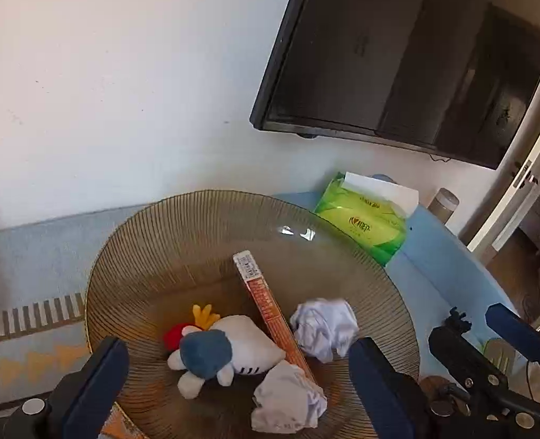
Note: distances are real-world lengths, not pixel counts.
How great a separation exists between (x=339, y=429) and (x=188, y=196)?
0.241m

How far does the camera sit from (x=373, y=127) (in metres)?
0.346

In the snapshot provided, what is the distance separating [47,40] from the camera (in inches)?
7.51

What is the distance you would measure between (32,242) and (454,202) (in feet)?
3.132

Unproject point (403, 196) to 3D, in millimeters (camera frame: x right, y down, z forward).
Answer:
(192, -36, 439)

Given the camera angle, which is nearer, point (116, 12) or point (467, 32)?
point (116, 12)

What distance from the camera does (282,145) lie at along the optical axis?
1.451 feet

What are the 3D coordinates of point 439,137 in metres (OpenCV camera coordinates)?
(0.274, -0.136, 0.462)

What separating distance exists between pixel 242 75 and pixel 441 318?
42.0cm

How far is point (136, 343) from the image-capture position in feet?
0.727

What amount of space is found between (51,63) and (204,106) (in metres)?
0.169

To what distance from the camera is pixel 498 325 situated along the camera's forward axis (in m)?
0.181

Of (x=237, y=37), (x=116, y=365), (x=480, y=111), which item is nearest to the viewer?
(x=116, y=365)

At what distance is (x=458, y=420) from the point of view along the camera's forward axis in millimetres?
61

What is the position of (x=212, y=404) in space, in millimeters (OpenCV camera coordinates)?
(-41, 141, 215)

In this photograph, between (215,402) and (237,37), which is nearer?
(215,402)

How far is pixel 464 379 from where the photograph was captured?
0.127 meters

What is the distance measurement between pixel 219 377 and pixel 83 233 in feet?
0.690

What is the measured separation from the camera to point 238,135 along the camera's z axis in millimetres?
387

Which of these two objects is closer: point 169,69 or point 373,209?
point 169,69

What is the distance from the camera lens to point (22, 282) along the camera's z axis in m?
0.233

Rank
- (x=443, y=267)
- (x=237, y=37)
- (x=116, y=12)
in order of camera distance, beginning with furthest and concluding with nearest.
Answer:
(x=443, y=267) > (x=237, y=37) > (x=116, y=12)

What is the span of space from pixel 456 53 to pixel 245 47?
28.2 centimetres
